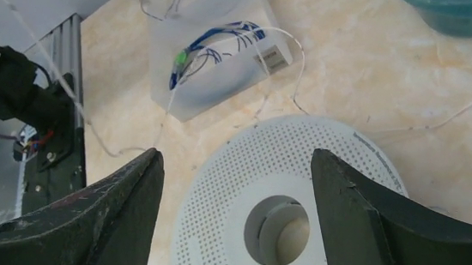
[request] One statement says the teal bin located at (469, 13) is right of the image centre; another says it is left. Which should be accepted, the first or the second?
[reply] The first
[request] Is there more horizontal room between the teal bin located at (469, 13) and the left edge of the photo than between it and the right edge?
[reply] Yes
